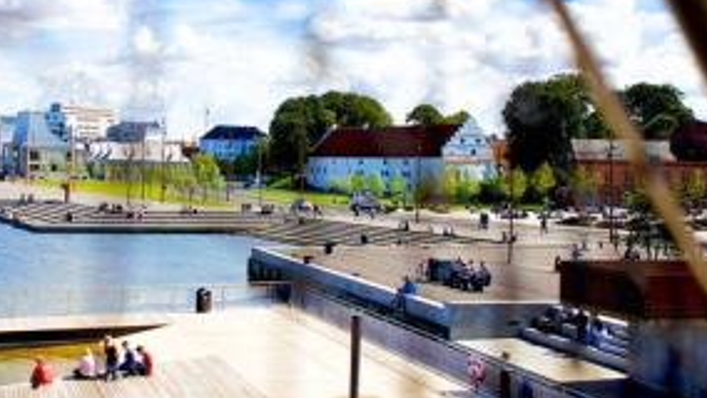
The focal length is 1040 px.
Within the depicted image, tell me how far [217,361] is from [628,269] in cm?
823

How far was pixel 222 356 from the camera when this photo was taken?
2006 cm

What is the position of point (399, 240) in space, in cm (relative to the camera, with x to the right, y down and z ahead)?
(211, 195, 4966)

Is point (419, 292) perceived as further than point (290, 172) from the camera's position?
Yes

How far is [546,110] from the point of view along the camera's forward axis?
2082 mm

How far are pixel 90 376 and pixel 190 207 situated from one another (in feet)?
194

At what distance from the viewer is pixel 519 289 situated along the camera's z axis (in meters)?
30.2

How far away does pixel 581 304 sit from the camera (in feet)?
56.1

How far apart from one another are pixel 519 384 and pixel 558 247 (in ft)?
94.4

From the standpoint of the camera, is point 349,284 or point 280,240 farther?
point 280,240

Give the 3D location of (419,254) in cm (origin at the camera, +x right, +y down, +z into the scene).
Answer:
(263, 229, 4296)

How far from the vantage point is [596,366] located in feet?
68.4

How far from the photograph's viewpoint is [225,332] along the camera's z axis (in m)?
23.2

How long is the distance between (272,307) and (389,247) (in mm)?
21156

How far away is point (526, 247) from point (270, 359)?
27.4 metres

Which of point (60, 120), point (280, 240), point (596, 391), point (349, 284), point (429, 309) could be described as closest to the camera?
point (60, 120)

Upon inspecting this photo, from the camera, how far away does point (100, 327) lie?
84.2 ft

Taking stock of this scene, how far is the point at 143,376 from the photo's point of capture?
17.8 m

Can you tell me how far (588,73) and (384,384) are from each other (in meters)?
17.7

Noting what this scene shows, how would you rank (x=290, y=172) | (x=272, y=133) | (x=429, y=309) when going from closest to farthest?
(x=272, y=133), (x=290, y=172), (x=429, y=309)

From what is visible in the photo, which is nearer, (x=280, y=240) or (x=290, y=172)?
(x=290, y=172)

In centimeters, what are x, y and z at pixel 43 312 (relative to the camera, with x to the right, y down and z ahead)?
(-793, 291, 2584)

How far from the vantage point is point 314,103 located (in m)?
2.36
